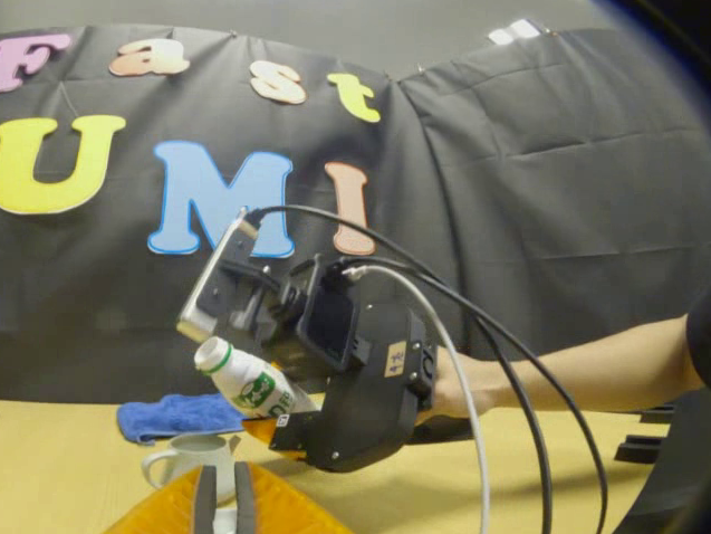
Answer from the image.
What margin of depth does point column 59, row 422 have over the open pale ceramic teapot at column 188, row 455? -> Roughly 5.9 inches
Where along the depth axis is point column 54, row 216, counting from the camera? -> Roughly 22.7 inches
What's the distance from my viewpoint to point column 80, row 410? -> Roughly 19.9 inches
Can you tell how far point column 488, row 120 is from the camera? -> Roughly 42.3 inches
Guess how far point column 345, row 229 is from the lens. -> Roughly 39.5 inches
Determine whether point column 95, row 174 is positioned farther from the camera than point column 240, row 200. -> No
